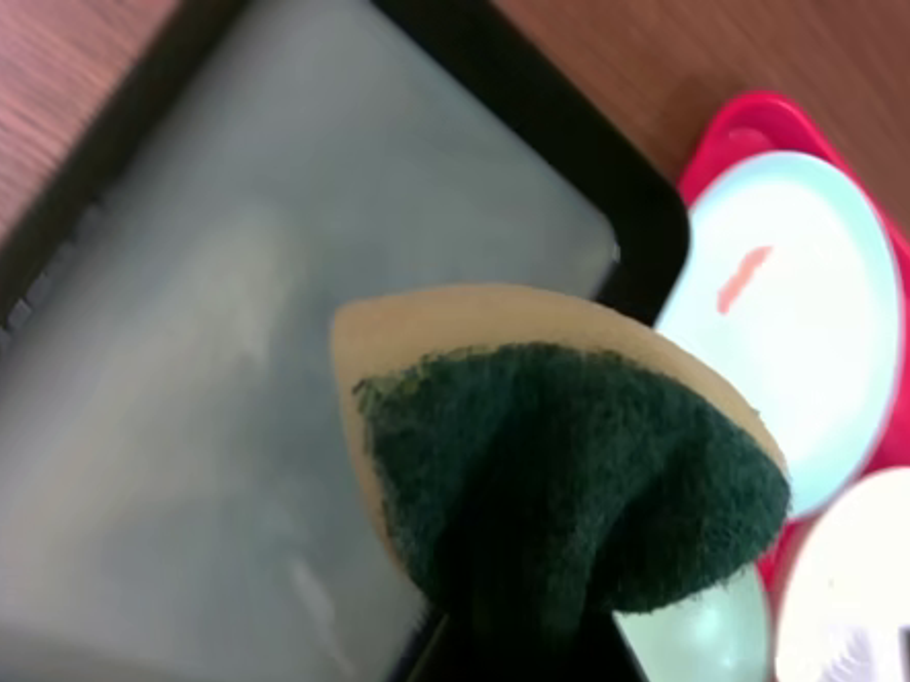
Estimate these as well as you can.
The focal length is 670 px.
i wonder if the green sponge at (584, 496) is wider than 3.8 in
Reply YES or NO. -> NO.
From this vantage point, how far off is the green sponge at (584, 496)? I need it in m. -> Around 0.077 m.
